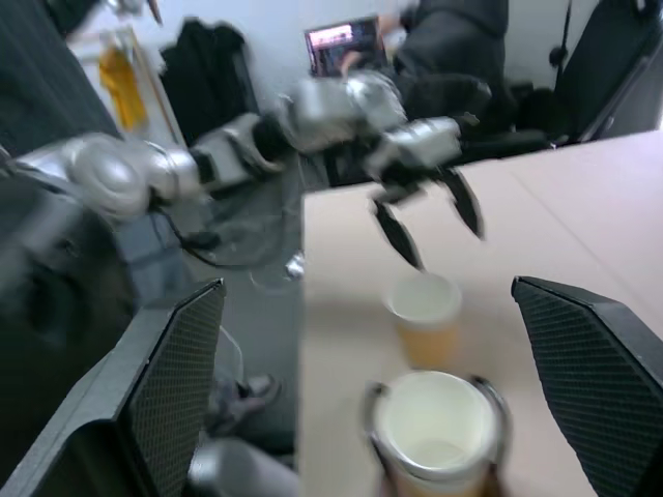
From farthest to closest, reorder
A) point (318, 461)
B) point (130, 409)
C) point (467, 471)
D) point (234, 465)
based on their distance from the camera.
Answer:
point (234, 465) → point (318, 461) → point (467, 471) → point (130, 409)

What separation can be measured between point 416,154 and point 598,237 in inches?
12.33

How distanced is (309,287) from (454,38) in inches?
34.18

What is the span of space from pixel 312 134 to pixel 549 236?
36.1cm

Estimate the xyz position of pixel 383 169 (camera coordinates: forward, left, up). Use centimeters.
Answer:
(41.7, -5.9, 8.1)

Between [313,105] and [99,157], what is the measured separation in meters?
0.197

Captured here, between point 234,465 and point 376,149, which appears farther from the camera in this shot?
point 234,465

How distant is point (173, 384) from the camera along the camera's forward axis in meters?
0.071

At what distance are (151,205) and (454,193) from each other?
304 millimetres

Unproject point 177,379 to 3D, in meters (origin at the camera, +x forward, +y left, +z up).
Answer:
(0.073, 0.027, -0.024)

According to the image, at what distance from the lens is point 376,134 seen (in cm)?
41.0

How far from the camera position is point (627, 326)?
7.2 centimetres

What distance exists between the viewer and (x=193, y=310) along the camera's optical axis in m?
0.082

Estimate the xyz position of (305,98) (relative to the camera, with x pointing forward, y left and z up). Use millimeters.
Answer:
(392, 20, 144)

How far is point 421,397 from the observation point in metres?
0.242

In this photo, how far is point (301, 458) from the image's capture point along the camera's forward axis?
1.220 ft

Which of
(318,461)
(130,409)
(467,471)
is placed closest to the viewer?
(130,409)

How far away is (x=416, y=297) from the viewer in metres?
0.388

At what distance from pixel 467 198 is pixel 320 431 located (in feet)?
0.878

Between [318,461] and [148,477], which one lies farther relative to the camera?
[318,461]

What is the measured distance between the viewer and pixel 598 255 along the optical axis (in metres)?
0.502

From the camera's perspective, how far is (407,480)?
0.774 ft
